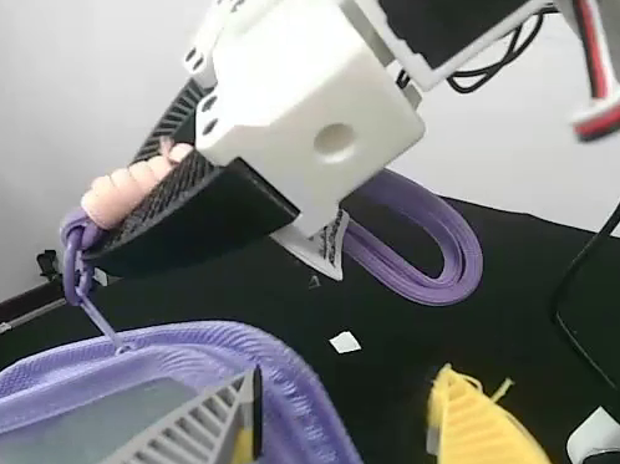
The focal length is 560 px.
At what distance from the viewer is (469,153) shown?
835mm

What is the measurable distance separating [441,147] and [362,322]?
41.8cm

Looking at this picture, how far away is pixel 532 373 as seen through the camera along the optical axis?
0.47 meters

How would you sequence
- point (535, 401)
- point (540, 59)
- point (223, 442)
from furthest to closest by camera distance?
point (540, 59) > point (535, 401) > point (223, 442)

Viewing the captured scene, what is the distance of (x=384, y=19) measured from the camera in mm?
133

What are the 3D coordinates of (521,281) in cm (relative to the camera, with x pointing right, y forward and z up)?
(21.2, 58.0, -5.0)

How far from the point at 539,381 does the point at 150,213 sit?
0.39 m

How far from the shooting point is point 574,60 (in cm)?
70.1

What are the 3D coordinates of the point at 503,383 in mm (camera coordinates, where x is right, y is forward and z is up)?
(153, 460, -120)

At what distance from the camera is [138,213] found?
17.3cm

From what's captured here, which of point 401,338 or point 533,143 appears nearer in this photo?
point 401,338

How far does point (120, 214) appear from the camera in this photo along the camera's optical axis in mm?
180

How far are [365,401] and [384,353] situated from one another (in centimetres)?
5.9

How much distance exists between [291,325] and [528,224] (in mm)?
329

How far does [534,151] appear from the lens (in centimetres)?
77.7

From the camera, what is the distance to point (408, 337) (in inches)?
20.19

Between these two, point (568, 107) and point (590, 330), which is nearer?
point (590, 330)
